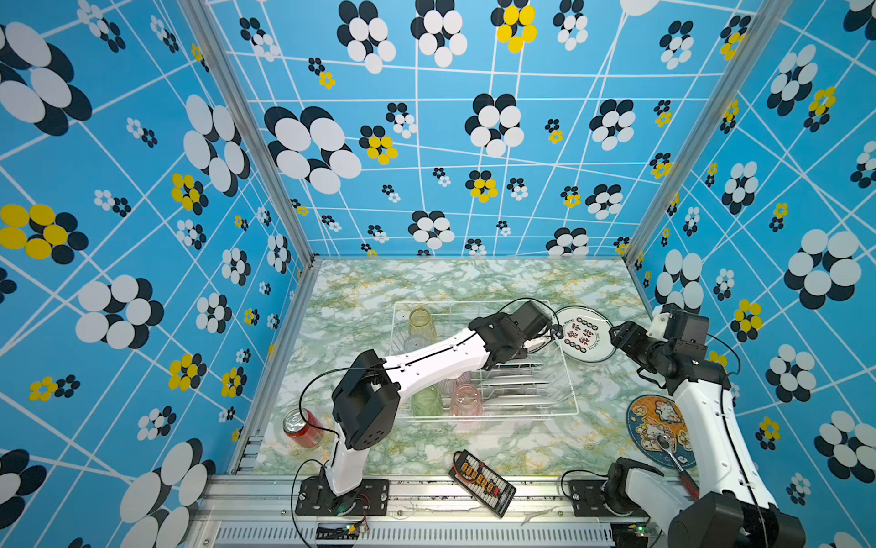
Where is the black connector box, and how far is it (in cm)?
(480, 480), 75.4 cm
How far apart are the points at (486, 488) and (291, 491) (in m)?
0.429
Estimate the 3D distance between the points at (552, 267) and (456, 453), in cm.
70.8
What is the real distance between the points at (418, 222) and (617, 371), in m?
0.770
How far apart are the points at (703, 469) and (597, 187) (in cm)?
82.1
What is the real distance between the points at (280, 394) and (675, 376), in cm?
91.5
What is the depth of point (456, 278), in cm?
117.3
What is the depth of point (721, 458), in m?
0.432
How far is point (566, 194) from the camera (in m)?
1.072
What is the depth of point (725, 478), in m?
0.412
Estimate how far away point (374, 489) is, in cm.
75.8
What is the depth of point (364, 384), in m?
0.526
